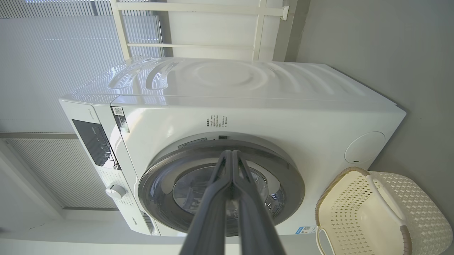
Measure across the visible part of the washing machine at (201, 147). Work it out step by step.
Actual span ~ 72.9 cm
Opposite edges: (83, 146), (381, 149)
Apparent span = sqrt((381 - 83)**2 + (149 - 146)**2) = 298 px
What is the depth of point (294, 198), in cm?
46.2
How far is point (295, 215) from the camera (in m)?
0.587
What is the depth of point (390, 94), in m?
0.419
